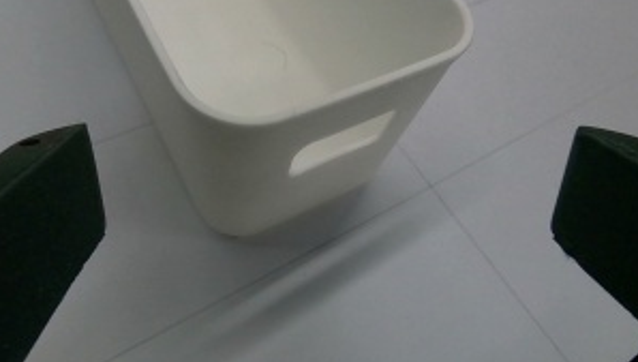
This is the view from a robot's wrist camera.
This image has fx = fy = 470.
What's the distance from my viewpoint to the spot at 217,146?
[A] 12.8 cm
[B] 26.8 cm
[C] 18.5 cm
=> A
in the picture how much farther away the spot at 534,11 is than the spot at 587,360
[A] 41.7 cm
[B] 5.7 cm
[C] 21.5 cm
[D] 11.0 cm
=> D
How far does the camera sit from the spot at 506,140?
[A] 15.6 cm
[B] 25.3 cm
=> B
camera to the spot at 354,285 distance pls
[A] 60.1 cm
[B] 41.6 cm
[C] 19.9 cm
[D] 28.7 cm
=> C
distance from camera to the spot at 609,322?
[A] 21.1 cm
[B] 12.2 cm
=> A
How far from the spot at 354,285 is the spot at 217,146?
[A] 6.3 cm
[B] 9.9 cm
=> B
Give me the range from the camera to the spot at 135,99.
[A] 22.7 cm
[B] 43.4 cm
=> A
